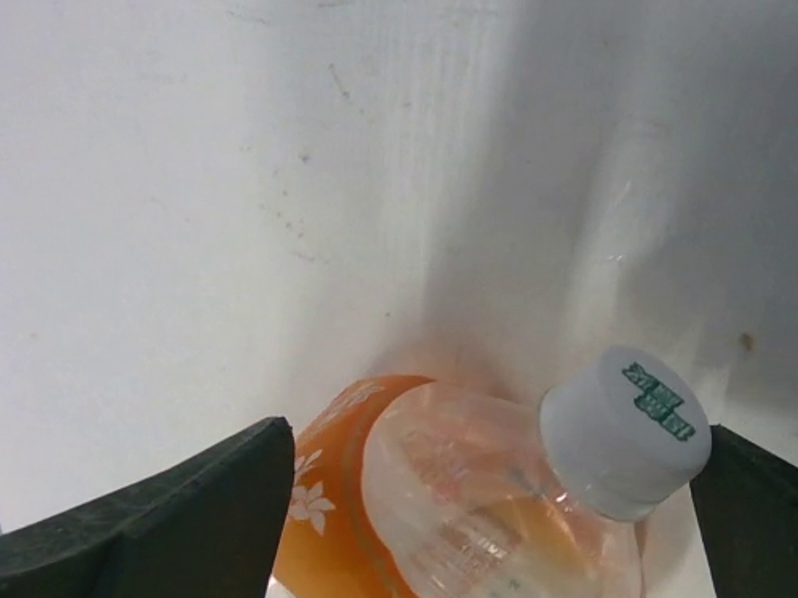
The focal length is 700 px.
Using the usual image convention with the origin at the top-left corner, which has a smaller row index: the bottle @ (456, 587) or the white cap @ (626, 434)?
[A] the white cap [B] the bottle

A

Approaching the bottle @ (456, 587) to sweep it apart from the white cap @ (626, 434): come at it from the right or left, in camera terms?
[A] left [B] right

B

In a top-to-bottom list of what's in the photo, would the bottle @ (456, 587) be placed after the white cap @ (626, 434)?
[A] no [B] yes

B

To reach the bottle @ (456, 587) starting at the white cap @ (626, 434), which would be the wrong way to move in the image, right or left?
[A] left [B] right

B

